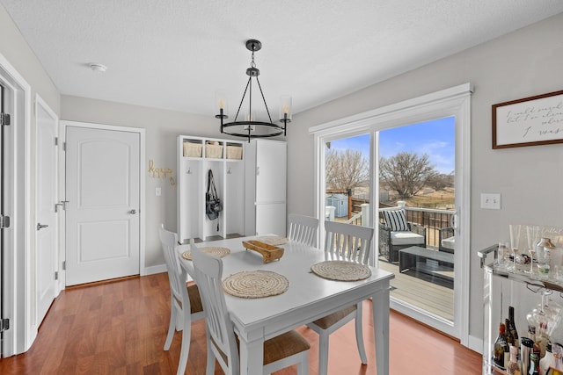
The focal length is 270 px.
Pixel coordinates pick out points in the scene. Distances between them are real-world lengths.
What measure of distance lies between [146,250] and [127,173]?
1.09 meters

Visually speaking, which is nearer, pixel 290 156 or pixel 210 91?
pixel 210 91

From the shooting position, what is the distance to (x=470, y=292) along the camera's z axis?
2150 millimetres

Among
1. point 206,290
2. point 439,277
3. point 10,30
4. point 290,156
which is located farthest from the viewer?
point 290,156

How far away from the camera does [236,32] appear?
6.32 ft

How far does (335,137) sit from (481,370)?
8.44 ft

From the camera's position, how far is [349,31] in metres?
1.91

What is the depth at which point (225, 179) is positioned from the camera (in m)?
4.11

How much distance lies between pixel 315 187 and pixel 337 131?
0.80 meters

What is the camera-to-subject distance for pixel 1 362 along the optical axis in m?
1.98

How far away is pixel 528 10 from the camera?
5.52 feet

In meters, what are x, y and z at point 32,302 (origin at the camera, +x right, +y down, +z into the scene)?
(-2.02, 0.94, 2.23)

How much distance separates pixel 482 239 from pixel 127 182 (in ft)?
12.9

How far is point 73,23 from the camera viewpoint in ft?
6.07

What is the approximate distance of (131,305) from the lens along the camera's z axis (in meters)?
2.88

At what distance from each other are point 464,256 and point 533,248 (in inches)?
26.0

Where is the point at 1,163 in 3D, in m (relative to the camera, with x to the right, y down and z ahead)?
(-2.05, -0.17, 2.01)

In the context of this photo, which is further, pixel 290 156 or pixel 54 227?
pixel 290 156

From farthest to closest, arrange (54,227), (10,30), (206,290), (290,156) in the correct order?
(290,156) → (54,227) → (10,30) → (206,290)

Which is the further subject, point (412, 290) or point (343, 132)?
point (343, 132)

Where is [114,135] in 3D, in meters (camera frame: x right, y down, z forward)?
(-2.16, -0.67, 3.55)

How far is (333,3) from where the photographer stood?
1.63 m

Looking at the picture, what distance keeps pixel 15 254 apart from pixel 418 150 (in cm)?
344
